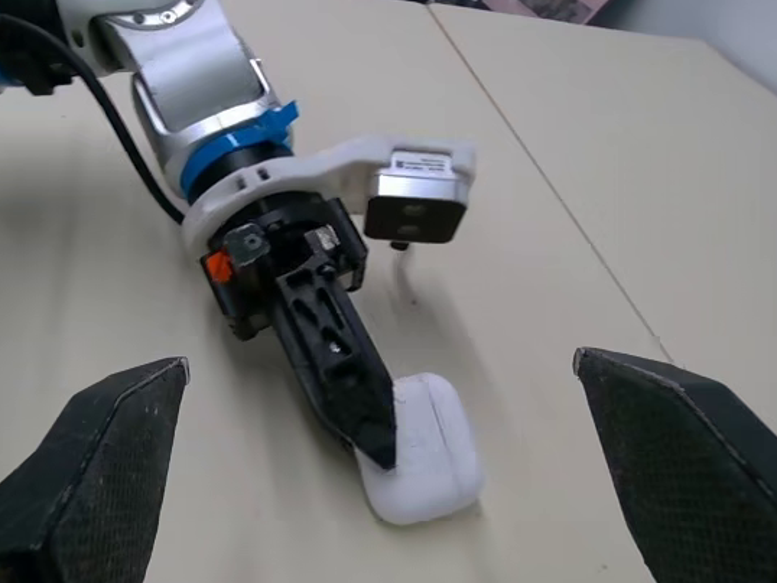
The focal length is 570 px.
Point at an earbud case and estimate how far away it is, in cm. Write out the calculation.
Location: (422, 465)
Edges: (397, 380), (433, 519)
Size in pixels = sqrt((433 - 397)^2 + (519 - 380)^2) = 144 px
Actual size: about 5.4 cm
Distance from the camera = focal length * actual size / size in pixels = 570 * 5.4 / 144 = 21.4 cm
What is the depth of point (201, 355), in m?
0.254
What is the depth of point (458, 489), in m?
0.209
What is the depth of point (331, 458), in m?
0.231
